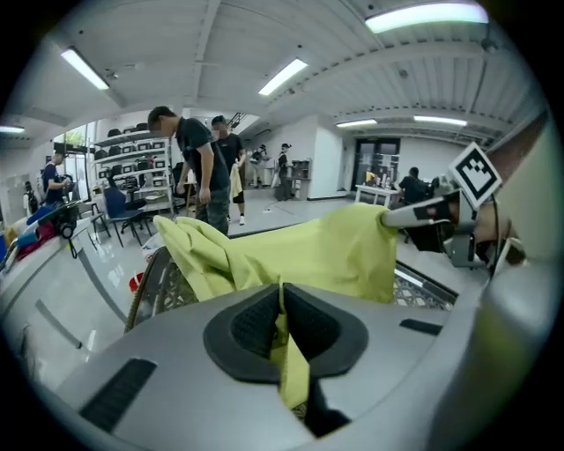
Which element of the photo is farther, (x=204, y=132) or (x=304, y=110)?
(x=304, y=110)

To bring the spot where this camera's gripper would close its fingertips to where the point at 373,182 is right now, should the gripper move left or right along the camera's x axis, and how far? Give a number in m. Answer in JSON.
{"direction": "right", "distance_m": 1.806}

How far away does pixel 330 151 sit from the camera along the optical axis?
3.950 meters

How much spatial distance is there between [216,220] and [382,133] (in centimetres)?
540.3

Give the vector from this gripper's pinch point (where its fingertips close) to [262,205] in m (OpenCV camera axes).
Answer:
(-0.449, -0.427, 3.186)

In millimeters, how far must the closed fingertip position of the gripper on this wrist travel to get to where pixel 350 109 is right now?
4530

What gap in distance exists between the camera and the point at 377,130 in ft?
11.087

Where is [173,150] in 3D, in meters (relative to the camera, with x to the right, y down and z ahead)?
(-2.510, -1.661, 2.404)

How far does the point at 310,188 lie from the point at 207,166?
3.625 meters

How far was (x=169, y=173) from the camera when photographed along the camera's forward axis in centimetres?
239.8

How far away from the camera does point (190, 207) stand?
6.563 feet

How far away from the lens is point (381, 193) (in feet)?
5.607

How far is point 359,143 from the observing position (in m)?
4.426

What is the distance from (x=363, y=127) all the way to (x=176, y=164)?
18.361ft

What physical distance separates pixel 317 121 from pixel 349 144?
190.1 centimetres

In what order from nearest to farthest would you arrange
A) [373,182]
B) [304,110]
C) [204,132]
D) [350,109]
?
1. [204,132]
2. [373,182]
3. [350,109]
4. [304,110]

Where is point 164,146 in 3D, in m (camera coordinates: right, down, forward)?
(-2.413, -1.549, 2.028)

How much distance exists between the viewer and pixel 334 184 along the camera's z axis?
14.980 ft

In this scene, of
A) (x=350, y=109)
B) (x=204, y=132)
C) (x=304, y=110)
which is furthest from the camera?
(x=304, y=110)

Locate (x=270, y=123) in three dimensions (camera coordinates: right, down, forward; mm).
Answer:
(-332, -3708, 4409)

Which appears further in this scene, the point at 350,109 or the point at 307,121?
the point at 307,121

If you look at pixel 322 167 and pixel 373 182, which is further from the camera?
pixel 322 167

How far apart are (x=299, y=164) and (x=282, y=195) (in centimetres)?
126.6

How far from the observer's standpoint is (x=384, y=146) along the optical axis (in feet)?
12.172

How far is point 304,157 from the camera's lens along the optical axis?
3.978 m

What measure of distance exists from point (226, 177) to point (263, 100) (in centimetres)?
337.8
